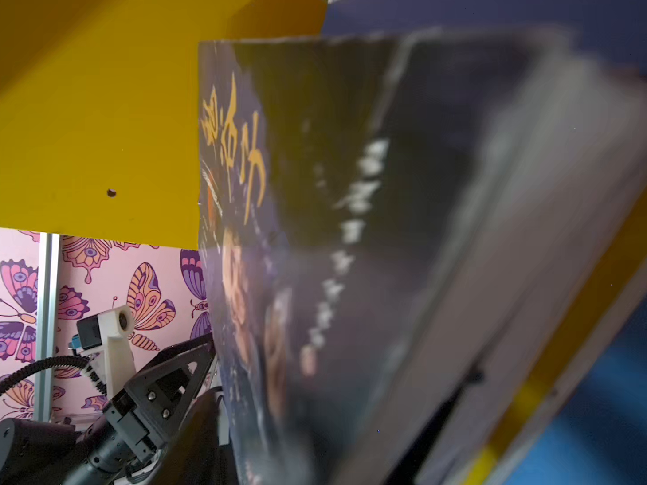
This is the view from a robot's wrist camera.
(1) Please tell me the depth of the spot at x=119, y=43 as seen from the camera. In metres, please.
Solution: about 0.162 metres
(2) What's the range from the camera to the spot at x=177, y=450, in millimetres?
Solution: about 59 millimetres
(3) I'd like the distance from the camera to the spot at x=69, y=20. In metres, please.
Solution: about 0.147 metres
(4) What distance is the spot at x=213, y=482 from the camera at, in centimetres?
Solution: about 6.6 centimetres
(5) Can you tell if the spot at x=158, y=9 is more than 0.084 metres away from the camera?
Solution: yep
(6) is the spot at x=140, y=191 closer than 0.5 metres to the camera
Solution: yep
